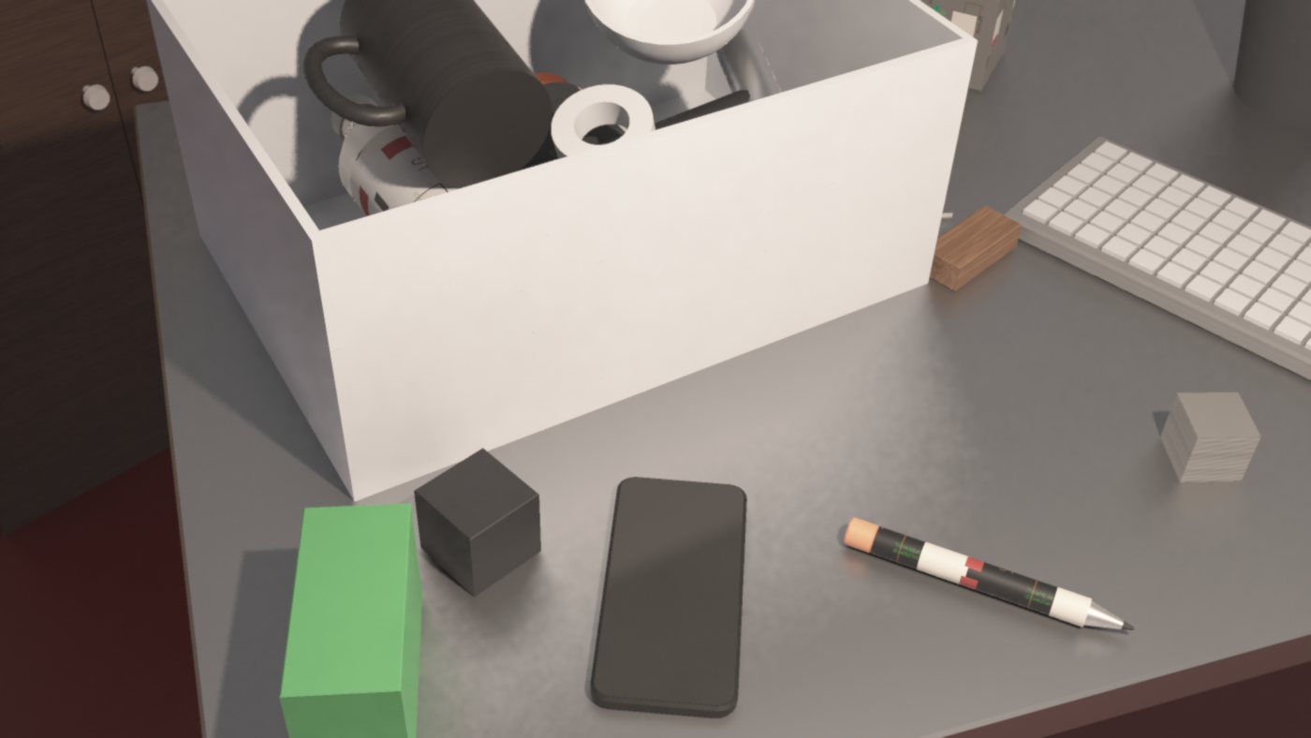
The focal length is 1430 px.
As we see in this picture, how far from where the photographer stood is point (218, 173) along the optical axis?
0.78 m

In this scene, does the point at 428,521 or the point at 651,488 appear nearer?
the point at 428,521

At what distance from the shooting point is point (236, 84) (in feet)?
2.80

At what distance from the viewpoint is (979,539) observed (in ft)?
2.43

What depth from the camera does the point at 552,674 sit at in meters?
0.67

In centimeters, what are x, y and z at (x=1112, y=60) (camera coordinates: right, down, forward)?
(35.3, -23.8, 110.7)

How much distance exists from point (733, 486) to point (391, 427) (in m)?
0.18

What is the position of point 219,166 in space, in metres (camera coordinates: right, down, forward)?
(-0.234, -0.109, 0.769)

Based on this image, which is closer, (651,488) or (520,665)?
(520,665)

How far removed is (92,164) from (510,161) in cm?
107.1

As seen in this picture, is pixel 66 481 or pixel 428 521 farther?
pixel 66 481

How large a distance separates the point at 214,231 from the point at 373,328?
22.4 centimetres

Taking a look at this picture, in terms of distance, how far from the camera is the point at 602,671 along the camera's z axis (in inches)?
26.08

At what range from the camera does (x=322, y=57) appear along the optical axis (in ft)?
2.50

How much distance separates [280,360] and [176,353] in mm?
71

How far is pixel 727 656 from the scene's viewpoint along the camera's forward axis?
0.67 metres

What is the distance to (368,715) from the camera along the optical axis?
59.1 cm

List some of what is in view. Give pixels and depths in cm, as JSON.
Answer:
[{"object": "mug", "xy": [439, 85], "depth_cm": 72.0}]
